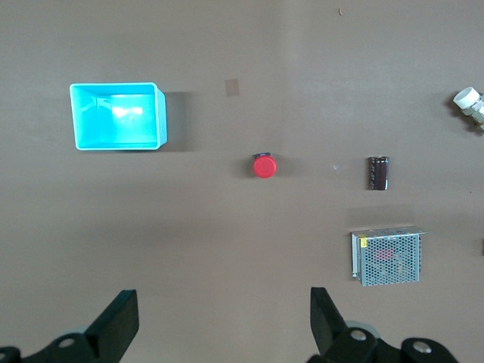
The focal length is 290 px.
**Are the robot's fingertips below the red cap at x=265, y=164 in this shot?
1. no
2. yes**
2.

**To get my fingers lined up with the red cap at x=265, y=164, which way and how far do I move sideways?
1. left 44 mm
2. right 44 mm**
2.

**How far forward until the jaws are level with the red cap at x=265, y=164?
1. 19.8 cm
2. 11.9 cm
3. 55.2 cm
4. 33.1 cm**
4.

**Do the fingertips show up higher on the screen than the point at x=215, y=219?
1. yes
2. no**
2.

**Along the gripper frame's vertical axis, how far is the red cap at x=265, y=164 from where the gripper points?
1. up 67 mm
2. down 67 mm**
1.

